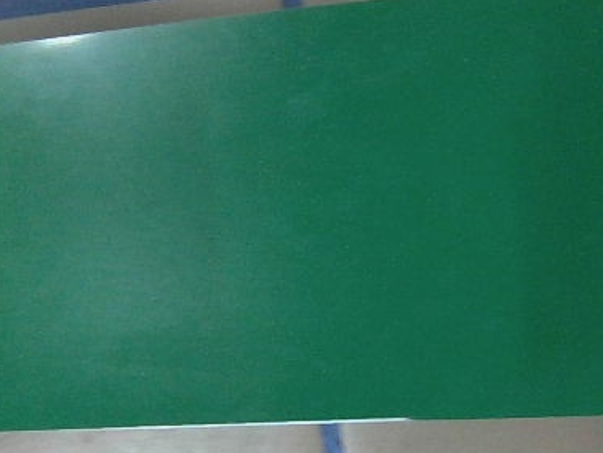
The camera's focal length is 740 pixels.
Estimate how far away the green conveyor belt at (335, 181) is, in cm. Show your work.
Actual size ≈ 14.5 cm
Opposite edges: (330, 6), (342, 417)
Apparent size = √((342 − 330)² + (417 − 6)²) = 411 px
Depth = focal length × actual size / apparent size = 740 × 14.5 / 411 = 26.1 cm
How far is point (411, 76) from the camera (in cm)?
25.6
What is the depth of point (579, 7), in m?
0.245
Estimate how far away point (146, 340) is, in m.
0.280
